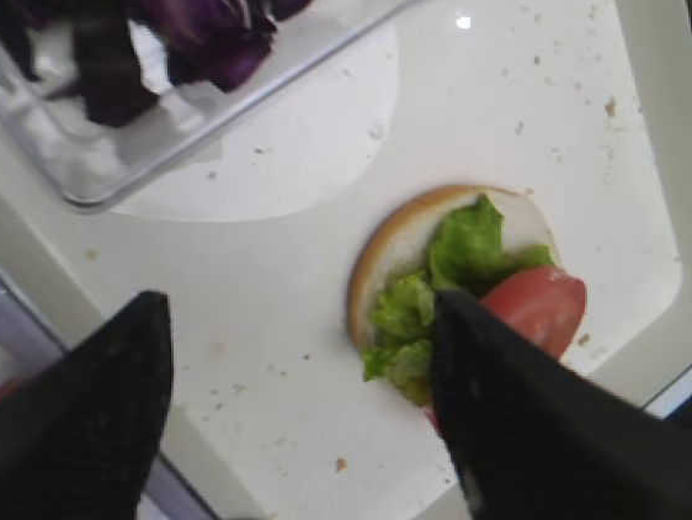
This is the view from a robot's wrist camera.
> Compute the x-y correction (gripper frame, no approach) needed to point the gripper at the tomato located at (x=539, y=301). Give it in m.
0.081 m right; 0.038 m down
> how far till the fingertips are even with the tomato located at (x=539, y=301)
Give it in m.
0.075 m
